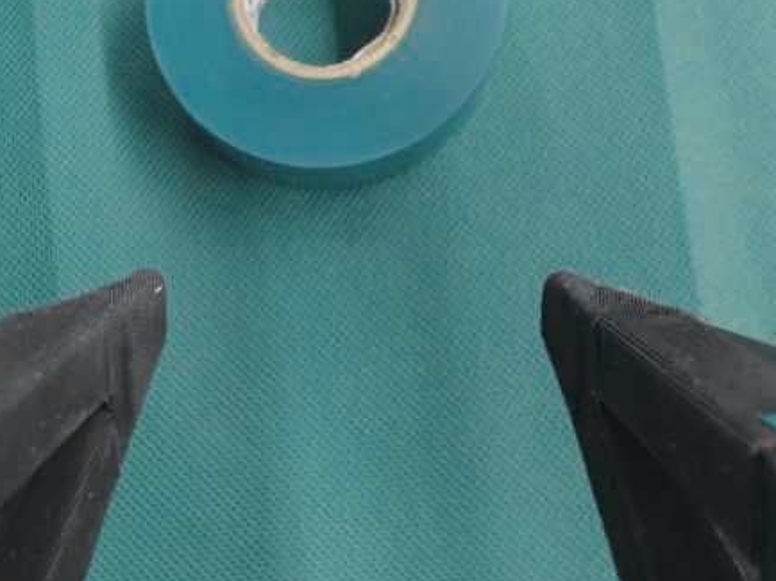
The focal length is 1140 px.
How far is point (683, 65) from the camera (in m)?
0.237
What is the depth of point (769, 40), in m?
0.237
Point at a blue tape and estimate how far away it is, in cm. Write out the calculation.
Pixel: (358, 127)
Edge pixels: (147, 8), (505, 8)
Apparent span = 505 − 147 = 358 px
Real span ≈ 7.1 cm
Distance = focal length × real span / apparent span = 1140 × 7.1 / 358 = 22.6 cm
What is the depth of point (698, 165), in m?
0.233
